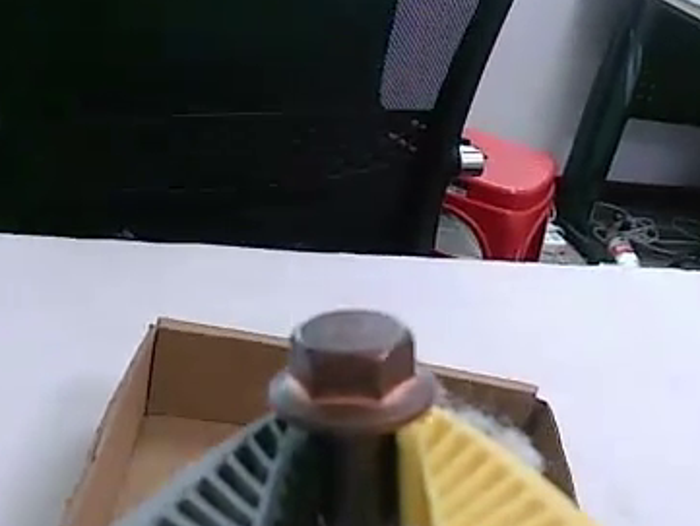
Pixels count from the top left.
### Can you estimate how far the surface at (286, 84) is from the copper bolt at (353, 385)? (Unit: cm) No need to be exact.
62 centimeters

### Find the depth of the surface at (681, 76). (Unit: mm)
1961 millimeters

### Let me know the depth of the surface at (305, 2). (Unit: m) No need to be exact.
0.68 meters

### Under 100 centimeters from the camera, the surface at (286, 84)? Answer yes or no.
Yes

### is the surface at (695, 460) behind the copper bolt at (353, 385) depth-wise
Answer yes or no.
Yes

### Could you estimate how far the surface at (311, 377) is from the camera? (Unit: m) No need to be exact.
0.11 meters

